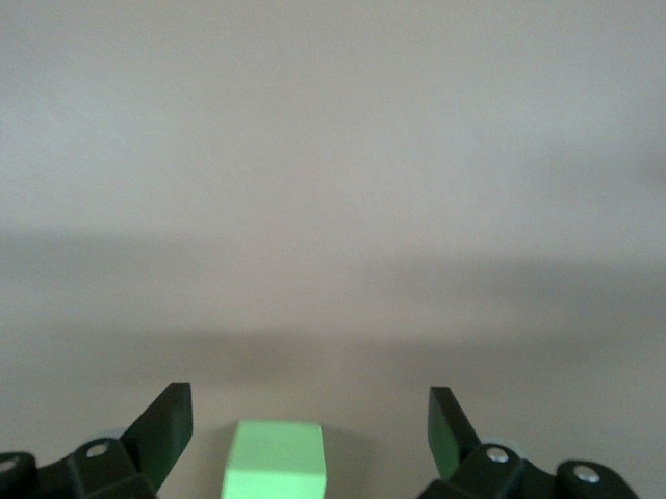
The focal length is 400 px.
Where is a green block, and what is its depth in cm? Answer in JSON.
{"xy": [276, 456], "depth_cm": 25.6}
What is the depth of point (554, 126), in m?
0.290
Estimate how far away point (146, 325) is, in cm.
27.8
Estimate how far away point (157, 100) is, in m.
0.262
